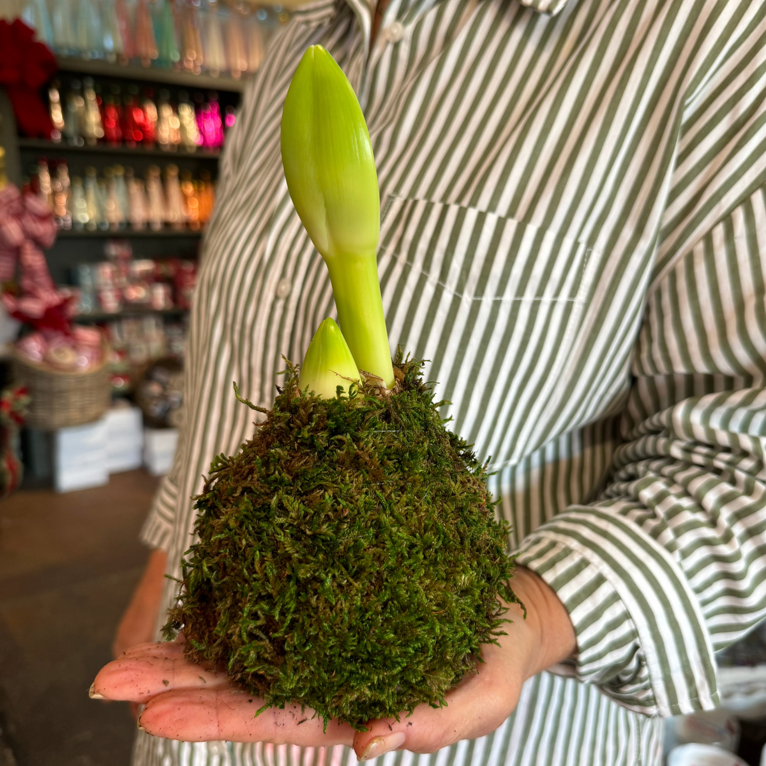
The nearer to the camera, of the green moss ball near (347, 555) and the surface at (551, 408), is the green moss ball near (347, 555).
Seen from the camera, the shirt cuff near (627, 611) lies at a depth of 0.383 m.
The surface at (415, 279) lies at roughly 0.398 m from the camera.
The surface at (359, 639) appears at a camera distance of 0.338 m.
The real-world distance between the shirt cuff near (627, 611) and the green moss ball near (347, 555) is approximately 0.117 m.
The real-world distance between the surface at (415, 279) and the surface at (551, 408) is approximately 0.076 m.
The distance between the lens and the surface at (419, 461) is 0.345 m.
Taking depth into account, the surface at (359, 639) and the surface at (419, 461) are 0.063 m apart.
